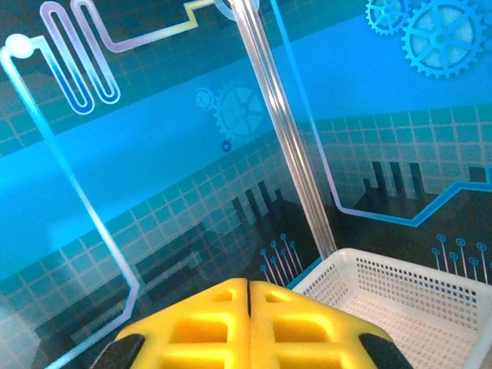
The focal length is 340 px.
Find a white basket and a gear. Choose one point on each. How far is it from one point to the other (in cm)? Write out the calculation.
White basket: at (441, 317), depth: about 64.4 cm
Gear: at (443, 40), depth: about 52.2 cm
Difference across the image: about 48.9 cm
Depth difference = 64.4 - 52.2 = 12.2 cm
Straight-line distance = sqrt(difference across the image^2 + depth difference^2) = sqrt(48.9^2 + 12.2^2) = 50.4 cm
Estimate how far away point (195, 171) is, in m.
0.768
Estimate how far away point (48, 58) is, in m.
0.597
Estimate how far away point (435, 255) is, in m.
0.723
